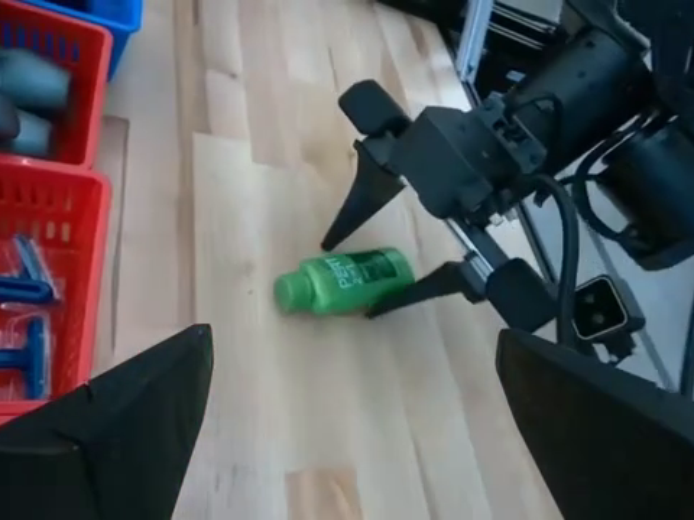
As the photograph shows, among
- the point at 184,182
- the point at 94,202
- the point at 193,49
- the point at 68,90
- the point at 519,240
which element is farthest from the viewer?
the point at 519,240

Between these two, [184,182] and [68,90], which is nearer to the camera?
[68,90]

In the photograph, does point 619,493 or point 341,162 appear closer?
point 619,493

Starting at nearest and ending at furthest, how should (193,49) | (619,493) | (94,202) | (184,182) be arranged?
(619,493)
(94,202)
(184,182)
(193,49)

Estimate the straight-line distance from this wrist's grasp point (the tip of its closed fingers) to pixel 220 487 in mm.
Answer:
170

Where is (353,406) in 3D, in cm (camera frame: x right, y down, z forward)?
(0.3, 9.1, 28.9)

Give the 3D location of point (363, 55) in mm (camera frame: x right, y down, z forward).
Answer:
(16, -205, 472)

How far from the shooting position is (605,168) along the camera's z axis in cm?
25.1

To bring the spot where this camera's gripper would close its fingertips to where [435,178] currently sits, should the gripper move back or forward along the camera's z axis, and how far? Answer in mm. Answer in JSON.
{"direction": "forward", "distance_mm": 116}

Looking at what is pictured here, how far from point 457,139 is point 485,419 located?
20.4 cm

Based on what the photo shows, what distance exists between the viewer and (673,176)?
227 mm

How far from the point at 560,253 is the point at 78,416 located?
0.45m

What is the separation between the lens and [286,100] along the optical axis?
38.5cm

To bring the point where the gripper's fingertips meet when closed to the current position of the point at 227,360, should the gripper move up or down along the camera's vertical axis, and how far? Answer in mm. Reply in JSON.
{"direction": "down", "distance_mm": 37}

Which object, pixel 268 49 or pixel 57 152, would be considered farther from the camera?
pixel 268 49

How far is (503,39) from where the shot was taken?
0.56m

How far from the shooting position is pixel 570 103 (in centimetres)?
24.1

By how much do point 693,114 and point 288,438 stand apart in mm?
252

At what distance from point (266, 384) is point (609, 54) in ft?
0.81

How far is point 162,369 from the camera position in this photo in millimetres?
79

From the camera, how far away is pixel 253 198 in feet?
1.06

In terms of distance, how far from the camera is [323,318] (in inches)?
12.07

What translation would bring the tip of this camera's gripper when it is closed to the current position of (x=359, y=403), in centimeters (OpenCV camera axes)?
(0.5, 6.9, 18.2)

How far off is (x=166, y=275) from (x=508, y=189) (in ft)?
0.63

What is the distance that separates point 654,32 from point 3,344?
1.057 feet

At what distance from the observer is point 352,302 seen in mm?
295

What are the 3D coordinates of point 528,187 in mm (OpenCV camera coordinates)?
(91, -37, 244)
